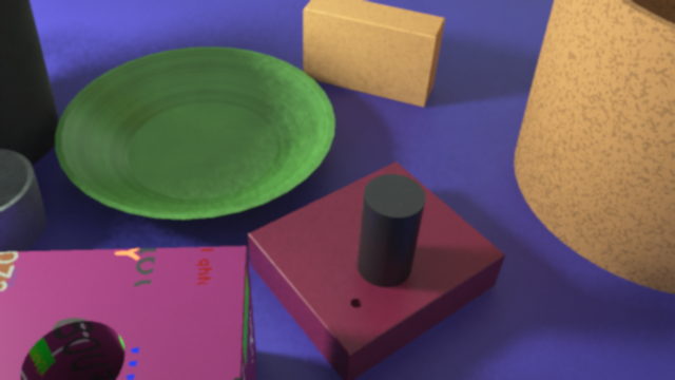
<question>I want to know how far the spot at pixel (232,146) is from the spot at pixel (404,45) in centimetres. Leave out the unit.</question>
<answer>11.8</answer>
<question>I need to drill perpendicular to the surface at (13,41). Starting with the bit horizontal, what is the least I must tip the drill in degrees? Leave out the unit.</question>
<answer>3</answer>
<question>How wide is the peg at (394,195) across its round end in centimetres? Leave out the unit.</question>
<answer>2.4</answer>
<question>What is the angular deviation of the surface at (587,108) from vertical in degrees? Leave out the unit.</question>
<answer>2</answer>
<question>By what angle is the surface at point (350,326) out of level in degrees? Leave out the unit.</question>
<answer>0</answer>
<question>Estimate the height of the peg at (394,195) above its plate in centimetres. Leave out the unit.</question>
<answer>4.4</answer>
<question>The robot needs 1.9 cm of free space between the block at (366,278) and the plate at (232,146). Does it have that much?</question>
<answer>No.</answer>
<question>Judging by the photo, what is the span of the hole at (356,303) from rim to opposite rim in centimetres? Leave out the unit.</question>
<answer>0.5</answer>
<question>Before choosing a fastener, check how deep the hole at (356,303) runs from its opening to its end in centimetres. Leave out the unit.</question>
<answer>0.3</answer>
